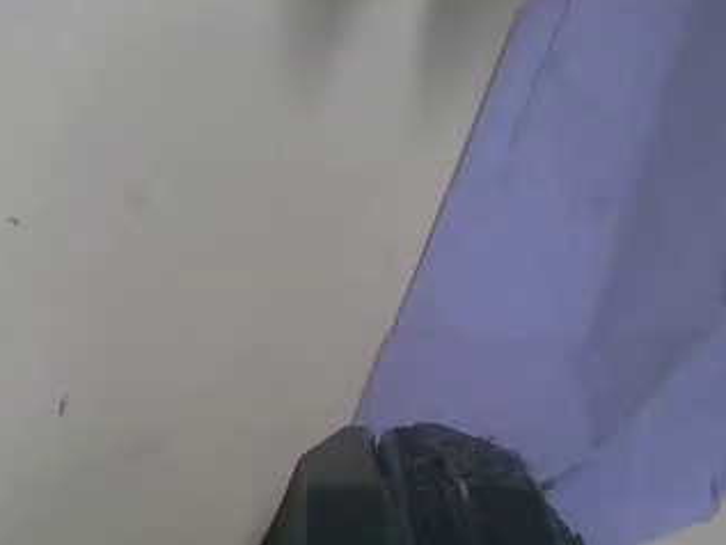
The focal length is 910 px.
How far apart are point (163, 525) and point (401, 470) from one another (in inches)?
1.35

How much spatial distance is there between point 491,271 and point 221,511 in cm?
4.7

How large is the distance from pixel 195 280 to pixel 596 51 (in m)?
0.071

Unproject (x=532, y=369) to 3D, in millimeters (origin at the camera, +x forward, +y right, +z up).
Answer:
(110, 21, -12)

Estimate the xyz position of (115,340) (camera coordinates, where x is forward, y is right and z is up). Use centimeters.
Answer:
(10.6, -2.9, -0.8)

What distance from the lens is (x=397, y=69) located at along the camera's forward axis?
0.445 feet

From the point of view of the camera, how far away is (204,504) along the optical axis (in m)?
0.098

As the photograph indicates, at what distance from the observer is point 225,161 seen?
124 mm

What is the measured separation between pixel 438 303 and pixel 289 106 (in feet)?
0.116

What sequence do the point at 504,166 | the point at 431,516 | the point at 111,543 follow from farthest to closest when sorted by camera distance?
the point at 504,166
the point at 111,543
the point at 431,516

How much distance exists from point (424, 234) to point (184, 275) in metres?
0.032

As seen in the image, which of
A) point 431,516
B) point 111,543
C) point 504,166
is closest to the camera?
point 431,516

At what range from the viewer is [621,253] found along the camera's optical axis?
11.2 cm

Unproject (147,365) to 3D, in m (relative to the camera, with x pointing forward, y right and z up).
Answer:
(0.105, -0.025, -0.011)

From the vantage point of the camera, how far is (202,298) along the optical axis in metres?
0.111

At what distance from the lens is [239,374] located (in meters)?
0.106

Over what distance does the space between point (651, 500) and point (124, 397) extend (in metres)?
0.061

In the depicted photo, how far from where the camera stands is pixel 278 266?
4.51 inches

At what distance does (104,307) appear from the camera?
0.108m

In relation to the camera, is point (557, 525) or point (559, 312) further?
point (559, 312)

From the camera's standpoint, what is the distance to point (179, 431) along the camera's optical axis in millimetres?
102

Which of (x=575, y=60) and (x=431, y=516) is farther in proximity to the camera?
(x=575, y=60)

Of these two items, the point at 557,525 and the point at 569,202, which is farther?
the point at 569,202
